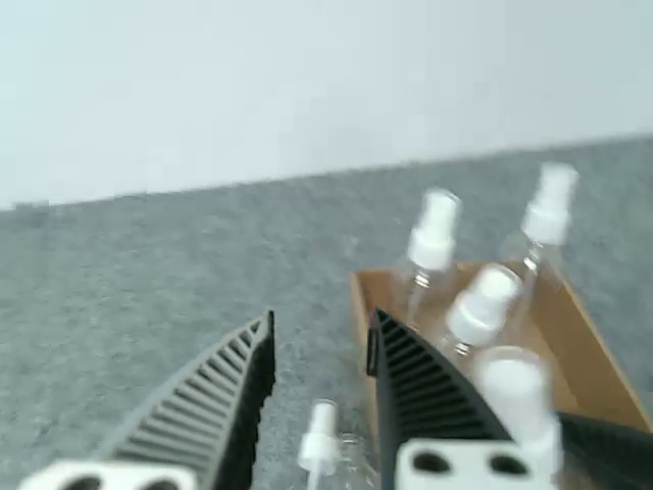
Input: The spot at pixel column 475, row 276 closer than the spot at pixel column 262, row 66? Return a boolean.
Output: True
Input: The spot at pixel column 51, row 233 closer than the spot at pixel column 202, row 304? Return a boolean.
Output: False
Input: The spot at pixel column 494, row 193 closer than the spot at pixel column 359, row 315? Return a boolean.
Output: False
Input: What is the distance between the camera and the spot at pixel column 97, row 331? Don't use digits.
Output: Thirty-nine centimetres.
